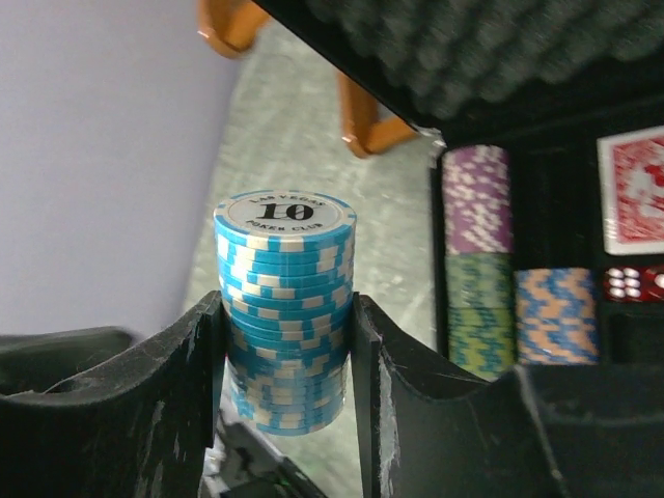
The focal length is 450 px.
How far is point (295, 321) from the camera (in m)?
0.121
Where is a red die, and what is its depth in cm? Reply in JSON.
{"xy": [648, 284], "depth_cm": 22.9}
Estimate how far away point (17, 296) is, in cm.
50.1
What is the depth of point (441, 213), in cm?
31.1
